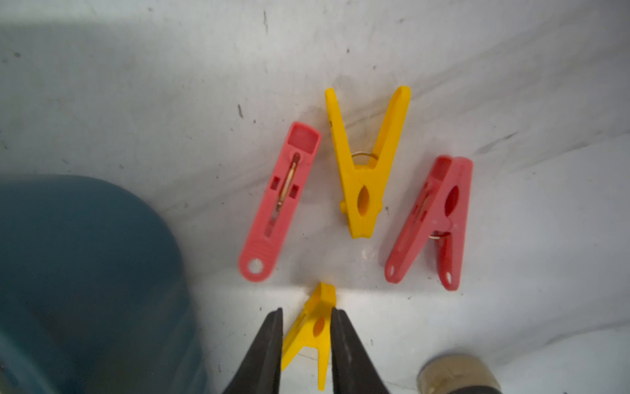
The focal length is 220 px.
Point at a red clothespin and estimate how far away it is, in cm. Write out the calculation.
Position in the image: (285, 186)
Edges: (263, 197), (295, 209)
Span in pixels = √((295 − 263)² + (209 − 197)²) = 34 px
Physical span ≈ 1.3 cm
Depth = focal length × physical span / span in pixels = 220 × 1.3 / 34 = 8.4 cm
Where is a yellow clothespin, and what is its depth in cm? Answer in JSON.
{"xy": [364, 179], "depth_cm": 8.6}
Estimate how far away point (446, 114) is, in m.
0.09
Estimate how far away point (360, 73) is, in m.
0.09
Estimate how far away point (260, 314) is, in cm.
11.7
